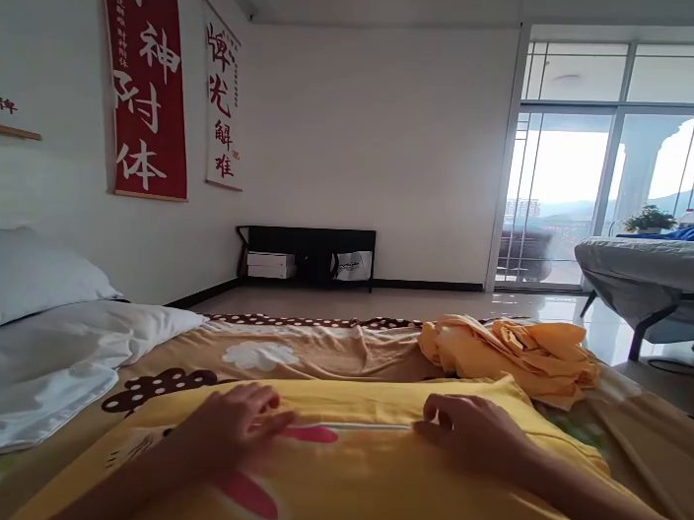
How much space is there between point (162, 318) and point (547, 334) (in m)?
1.031

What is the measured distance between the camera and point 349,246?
2.647m

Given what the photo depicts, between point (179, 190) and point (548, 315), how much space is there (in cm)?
360.3

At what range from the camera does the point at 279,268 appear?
2.588 m

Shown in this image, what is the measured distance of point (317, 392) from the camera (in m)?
0.443

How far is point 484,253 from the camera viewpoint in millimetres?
2682

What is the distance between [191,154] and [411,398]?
7.230 feet

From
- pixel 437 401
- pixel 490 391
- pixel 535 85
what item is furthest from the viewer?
pixel 535 85

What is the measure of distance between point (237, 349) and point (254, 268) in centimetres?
194.8

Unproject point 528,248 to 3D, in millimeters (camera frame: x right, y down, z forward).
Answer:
(1904, -159, 3064)

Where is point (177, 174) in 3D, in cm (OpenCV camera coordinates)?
(-99.6, -67.7, 187.9)

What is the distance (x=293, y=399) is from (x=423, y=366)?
1.465 feet

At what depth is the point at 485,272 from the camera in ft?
9.098

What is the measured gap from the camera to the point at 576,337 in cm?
68.9

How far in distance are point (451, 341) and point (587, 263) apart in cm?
137.2

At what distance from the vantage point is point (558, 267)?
335.0cm

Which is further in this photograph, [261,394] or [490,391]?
[490,391]

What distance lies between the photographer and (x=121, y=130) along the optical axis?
1484 mm

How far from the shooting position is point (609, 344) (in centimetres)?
651.5

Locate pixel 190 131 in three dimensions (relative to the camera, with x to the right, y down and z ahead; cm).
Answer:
(-95.6, -105.7, 194.2)

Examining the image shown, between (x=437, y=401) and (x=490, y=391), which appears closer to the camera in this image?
(x=437, y=401)

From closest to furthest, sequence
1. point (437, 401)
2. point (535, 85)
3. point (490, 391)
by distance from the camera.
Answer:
point (437, 401) → point (490, 391) → point (535, 85)
